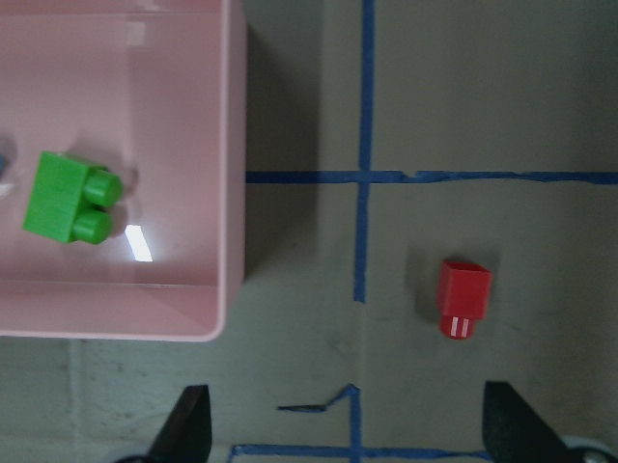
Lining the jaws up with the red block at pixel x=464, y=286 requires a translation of 0.10 metres right and 0.00 metres up.
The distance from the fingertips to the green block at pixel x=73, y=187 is 0.28 metres.
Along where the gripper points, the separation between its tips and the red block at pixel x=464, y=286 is 0.18 metres.
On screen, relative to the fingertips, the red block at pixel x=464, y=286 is higher.
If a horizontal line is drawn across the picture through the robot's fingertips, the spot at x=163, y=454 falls below it.
